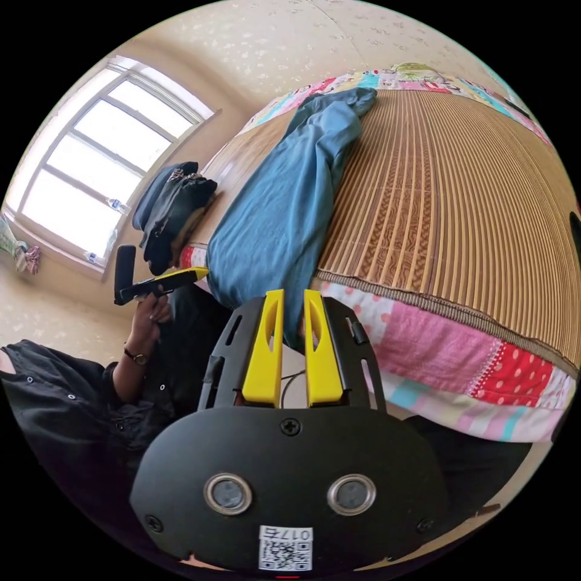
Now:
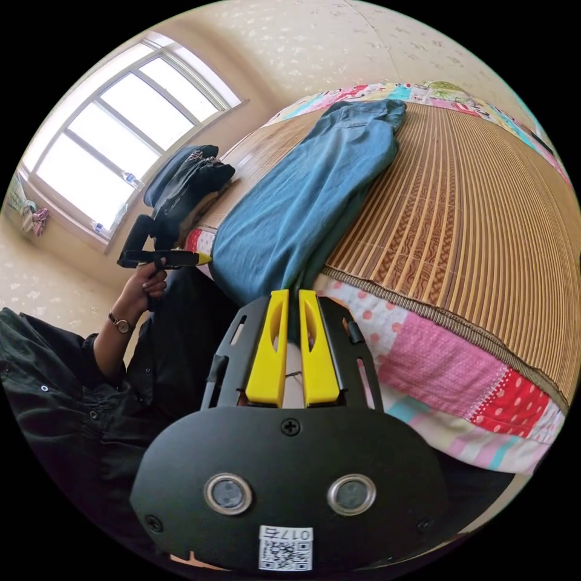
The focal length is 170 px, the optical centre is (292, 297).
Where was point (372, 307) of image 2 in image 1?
[360, 301]
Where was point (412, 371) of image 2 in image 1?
[406, 356]
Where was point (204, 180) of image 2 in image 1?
[189, 198]
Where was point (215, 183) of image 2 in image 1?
[199, 199]
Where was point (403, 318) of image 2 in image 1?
[390, 308]
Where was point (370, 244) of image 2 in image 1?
[352, 242]
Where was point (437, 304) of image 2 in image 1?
[421, 290]
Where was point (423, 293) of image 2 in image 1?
[406, 281]
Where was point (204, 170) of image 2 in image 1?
[188, 189]
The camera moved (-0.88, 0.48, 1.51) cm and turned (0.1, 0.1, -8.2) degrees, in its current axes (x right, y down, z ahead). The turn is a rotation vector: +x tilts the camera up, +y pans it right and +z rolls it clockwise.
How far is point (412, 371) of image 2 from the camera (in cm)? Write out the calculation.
In image 1: (406, 356)
Lens distortion: too large to triangulate
Depth by eye ≈ 12.5 cm
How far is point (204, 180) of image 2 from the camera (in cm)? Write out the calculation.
In image 1: (189, 198)
Lens distortion: too large to triangulate
Depth by eye ≈ 41.2 cm
